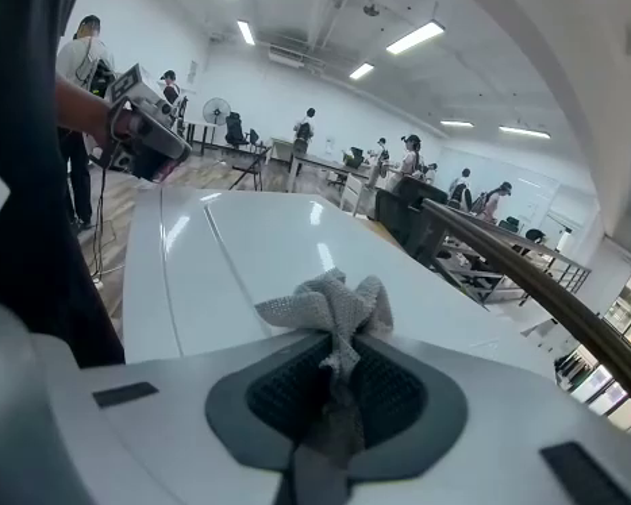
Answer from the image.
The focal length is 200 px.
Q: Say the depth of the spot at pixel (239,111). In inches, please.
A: Roughly 184.9 inches.
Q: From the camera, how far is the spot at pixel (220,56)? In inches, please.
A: That's 151.9 inches.
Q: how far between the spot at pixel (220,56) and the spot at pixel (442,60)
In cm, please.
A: About 551.6 centimetres.
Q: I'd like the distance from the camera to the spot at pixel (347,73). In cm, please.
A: Around 416.6 centimetres.
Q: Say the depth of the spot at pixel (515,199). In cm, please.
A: Its depth is about 332.1 centimetres.
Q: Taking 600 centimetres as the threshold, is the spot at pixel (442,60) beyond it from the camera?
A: Nope
